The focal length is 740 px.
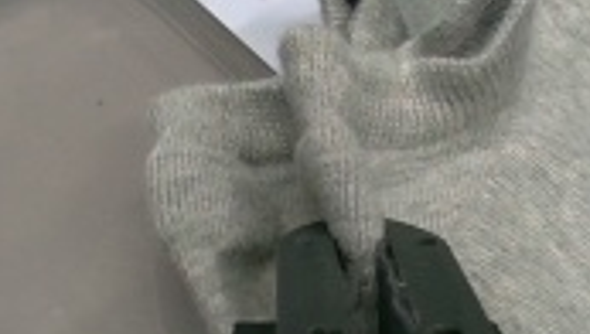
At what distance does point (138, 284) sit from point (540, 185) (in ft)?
0.23

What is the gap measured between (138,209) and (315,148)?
43 millimetres

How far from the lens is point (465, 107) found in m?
0.13

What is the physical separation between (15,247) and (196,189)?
38mm

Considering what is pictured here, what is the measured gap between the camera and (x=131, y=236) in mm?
131

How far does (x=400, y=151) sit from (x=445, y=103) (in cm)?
1.1

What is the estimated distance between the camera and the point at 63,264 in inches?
4.94

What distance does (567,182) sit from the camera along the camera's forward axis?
132 mm

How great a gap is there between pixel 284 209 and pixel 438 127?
0.03m

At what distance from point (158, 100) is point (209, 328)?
0.04m

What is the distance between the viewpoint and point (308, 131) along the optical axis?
108 mm

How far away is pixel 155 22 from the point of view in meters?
0.16

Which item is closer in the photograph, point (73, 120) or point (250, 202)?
point (250, 202)

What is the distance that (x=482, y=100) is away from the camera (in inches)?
5.06

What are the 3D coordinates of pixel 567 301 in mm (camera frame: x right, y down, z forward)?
(44, 22, 120)

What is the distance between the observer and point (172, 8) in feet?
0.53

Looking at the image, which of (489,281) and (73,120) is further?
(73,120)

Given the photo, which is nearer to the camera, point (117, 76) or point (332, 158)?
point (332, 158)

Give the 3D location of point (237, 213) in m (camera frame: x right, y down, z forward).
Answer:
(-0.009, 0.007, 0.112)

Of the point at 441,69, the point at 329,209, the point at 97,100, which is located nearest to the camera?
the point at 329,209

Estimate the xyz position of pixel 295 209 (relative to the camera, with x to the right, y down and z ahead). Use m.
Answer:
(0.000, 0.007, 0.116)

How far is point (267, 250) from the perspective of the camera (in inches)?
4.43

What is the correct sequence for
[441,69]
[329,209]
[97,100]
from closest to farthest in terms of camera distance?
[329,209] → [441,69] → [97,100]
